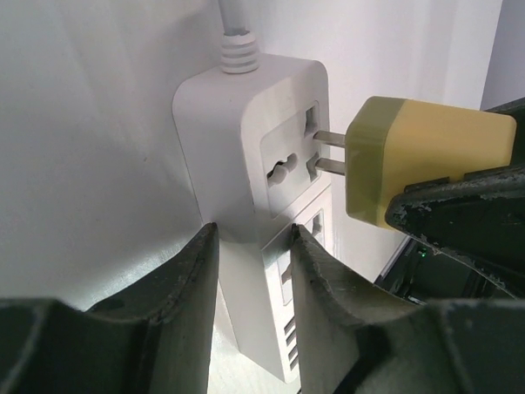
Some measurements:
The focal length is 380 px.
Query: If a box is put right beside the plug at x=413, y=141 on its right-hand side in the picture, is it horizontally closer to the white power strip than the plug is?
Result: no
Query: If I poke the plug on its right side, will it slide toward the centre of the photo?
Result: yes
